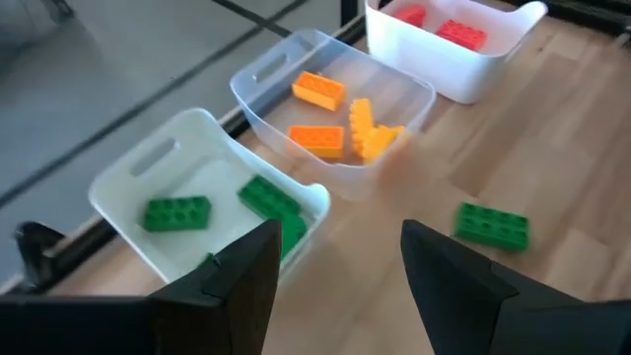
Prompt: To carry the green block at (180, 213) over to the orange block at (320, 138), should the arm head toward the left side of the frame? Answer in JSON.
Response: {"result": "no"}

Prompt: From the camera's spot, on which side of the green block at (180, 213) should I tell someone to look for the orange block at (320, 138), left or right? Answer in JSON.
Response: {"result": "right"}

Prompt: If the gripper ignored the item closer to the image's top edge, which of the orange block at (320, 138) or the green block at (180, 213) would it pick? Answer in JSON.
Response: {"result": "the green block"}

